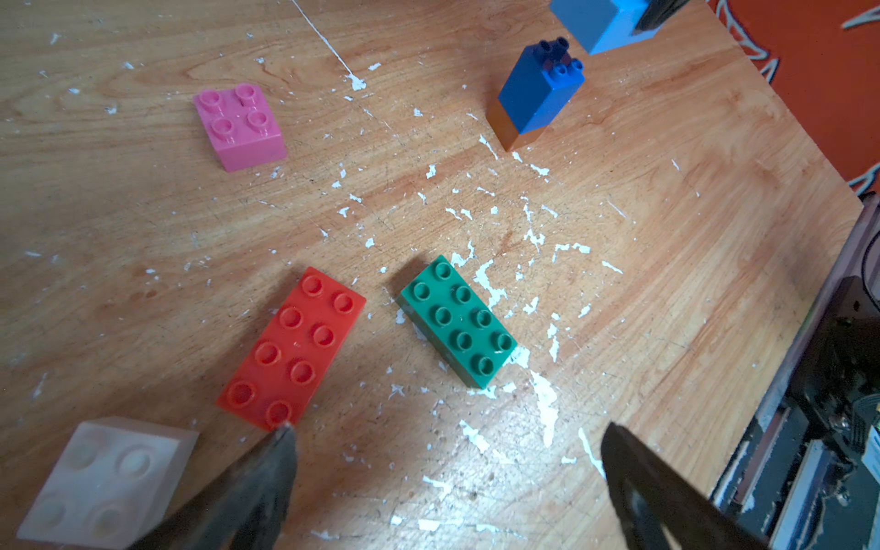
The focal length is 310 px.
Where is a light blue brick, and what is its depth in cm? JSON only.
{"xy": [601, 21], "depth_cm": 13.6}
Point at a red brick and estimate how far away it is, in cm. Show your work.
Pixel: (292, 347)
Edges: (262, 333), (325, 373)
Span in pixels = sqrt((325 - 262)**2 + (373 - 333)**2) = 75 px
True span ~ 3.2 cm
Depth = focal length * true span / span in pixels = 310 * 3.2 / 75 = 13.2 cm
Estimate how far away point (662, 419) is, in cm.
21.0
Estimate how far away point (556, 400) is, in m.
0.189
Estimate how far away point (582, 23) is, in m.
0.141
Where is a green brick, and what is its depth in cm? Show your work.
Pixel: (458, 322)
Edges: (417, 275), (498, 371)
Span in pixels = sqrt((498 - 417)**2 + (371 - 275)**2) = 126 px
True span ~ 6.2 cm
Depth = focal length * true span / span in pixels = 310 * 6.2 / 126 = 15.3 cm
